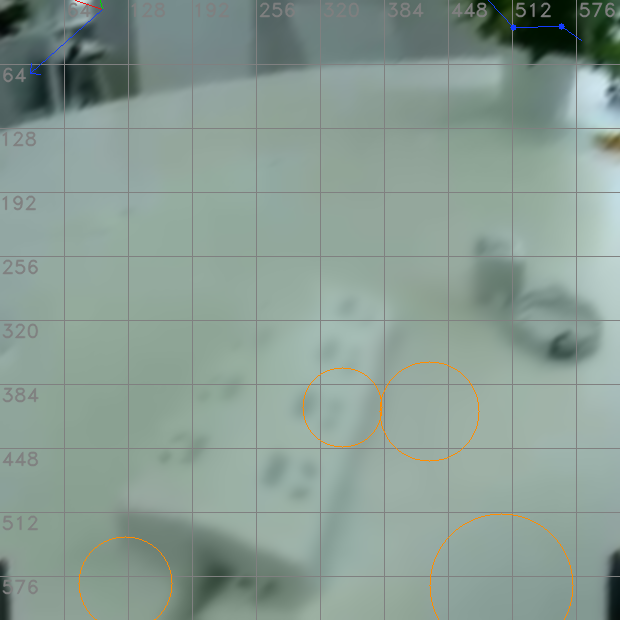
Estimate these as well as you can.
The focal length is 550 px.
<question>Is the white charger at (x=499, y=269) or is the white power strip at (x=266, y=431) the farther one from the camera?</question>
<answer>The white charger.</answer>
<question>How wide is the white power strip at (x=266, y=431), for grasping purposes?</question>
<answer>roughly 90 mm</answer>
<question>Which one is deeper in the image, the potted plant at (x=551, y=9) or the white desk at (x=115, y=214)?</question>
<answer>The more distant is the potted plant.</answer>
